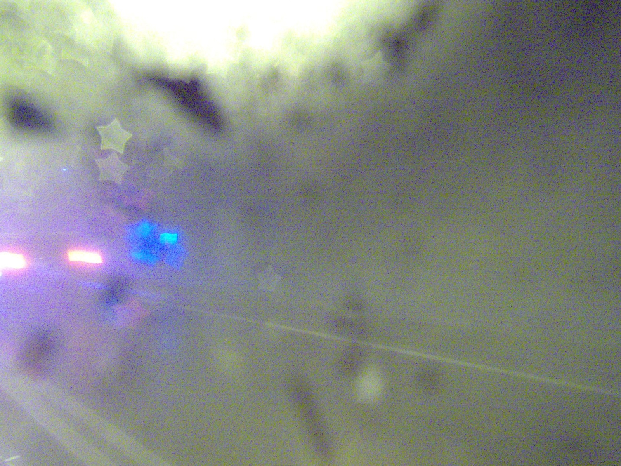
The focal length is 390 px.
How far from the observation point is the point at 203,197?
1055cm

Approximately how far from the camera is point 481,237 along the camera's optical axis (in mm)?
6168

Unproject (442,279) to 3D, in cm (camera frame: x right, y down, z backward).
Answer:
(212, 72, -641)

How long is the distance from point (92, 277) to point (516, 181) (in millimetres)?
7514

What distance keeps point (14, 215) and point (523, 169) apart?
25608 millimetres

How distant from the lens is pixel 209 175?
10.2 metres

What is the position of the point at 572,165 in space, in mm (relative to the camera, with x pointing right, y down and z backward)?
(3538, -884, -5455)

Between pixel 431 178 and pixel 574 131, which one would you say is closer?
pixel 574 131

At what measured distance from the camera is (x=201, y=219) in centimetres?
1058

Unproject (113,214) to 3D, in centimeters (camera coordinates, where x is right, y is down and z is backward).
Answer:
(-725, -67, -1382)

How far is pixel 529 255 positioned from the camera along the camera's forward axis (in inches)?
226

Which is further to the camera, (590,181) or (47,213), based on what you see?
(47,213)

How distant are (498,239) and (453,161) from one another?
1.37 meters

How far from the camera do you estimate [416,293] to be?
261 inches

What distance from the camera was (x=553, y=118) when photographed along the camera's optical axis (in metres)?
5.51

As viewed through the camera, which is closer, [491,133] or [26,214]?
[491,133]

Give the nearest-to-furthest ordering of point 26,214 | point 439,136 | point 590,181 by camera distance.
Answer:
point 590,181, point 439,136, point 26,214

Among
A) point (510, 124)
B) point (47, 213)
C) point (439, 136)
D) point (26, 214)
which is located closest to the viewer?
point (510, 124)

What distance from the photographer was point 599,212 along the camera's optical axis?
17.4 ft

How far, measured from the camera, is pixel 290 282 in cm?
838

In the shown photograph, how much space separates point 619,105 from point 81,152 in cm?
1531

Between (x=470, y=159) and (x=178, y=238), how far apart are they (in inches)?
325

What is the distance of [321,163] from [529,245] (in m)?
3.94
